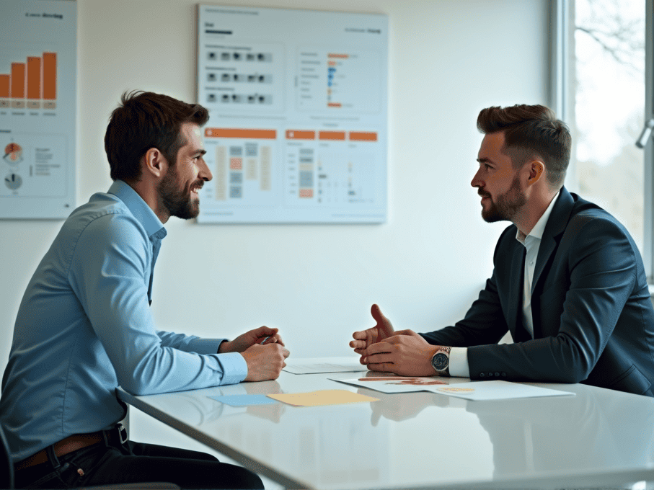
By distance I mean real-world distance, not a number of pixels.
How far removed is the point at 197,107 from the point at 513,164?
3.10 feet

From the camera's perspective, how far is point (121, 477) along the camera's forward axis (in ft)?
5.46

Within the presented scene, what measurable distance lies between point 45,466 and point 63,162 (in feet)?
7.06

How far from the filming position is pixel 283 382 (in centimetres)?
190

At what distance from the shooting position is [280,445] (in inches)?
48.0

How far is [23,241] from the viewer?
11.7 ft

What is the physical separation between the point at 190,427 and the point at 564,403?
0.76 metres

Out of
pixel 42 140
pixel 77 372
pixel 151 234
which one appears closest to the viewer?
pixel 77 372

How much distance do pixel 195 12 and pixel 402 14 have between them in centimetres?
103

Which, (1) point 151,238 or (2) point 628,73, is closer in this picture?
(1) point 151,238

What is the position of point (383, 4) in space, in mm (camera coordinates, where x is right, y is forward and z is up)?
(283, 3986, 1196)

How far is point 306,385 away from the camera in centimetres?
185

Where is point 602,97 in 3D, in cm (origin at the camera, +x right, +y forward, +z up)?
(136, 397, 73)

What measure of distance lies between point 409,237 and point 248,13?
134cm

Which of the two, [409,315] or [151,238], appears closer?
[151,238]

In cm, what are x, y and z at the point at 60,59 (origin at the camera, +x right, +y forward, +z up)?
(-119, 356, 82)

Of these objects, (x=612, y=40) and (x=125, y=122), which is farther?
(x=612, y=40)

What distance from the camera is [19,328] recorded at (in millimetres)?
1790

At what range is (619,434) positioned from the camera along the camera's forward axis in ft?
4.34

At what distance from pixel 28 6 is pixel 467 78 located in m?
2.13

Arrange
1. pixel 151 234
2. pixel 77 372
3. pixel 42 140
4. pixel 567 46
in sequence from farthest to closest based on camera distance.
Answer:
pixel 567 46
pixel 42 140
pixel 151 234
pixel 77 372

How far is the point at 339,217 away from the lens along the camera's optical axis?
12.8ft

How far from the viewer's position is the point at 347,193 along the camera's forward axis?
154 inches
